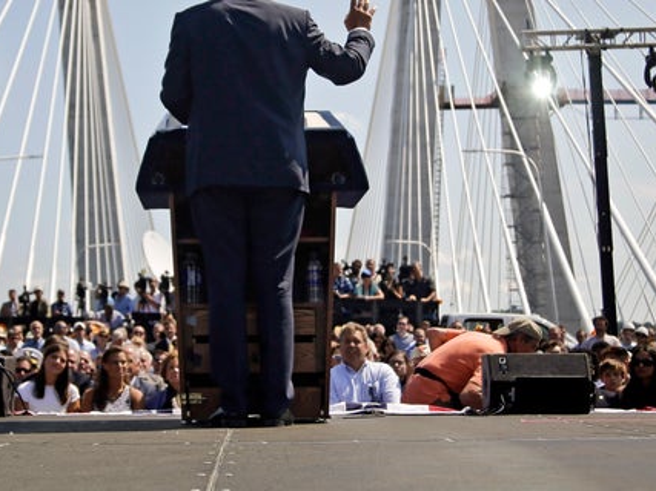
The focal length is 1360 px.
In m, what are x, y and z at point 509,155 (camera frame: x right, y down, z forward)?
(5.23, -2.59, 39.35)

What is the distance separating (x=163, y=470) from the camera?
3.57m

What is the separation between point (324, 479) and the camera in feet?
11.1

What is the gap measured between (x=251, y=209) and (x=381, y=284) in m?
17.7

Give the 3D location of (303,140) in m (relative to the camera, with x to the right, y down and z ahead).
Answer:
(-0.11, -0.45, 5.84)

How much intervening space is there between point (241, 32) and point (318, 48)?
1.20ft

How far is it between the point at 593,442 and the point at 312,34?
241cm

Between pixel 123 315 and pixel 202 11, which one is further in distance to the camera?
pixel 123 315

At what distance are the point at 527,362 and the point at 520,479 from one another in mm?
3428

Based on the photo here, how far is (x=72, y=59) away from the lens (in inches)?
1276

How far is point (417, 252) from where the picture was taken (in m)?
36.9

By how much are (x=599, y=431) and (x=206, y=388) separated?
1.99 m

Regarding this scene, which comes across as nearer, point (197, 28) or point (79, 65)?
point (197, 28)

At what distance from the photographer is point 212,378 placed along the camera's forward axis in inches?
227

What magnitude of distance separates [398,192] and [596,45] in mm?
17806

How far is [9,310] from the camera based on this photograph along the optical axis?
22750 mm

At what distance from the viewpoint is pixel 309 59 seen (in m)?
5.86

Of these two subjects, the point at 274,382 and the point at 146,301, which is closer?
the point at 274,382

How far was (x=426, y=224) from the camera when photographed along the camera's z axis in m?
35.6

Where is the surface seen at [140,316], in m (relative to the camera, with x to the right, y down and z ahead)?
(-2.93, 1.12, 21.08)

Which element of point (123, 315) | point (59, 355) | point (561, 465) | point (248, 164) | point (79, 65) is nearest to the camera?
point (561, 465)

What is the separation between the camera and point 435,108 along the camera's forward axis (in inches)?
1355

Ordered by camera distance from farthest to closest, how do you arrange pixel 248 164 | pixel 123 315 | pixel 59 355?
pixel 123 315 → pixel 59 355 → pixel 248 164
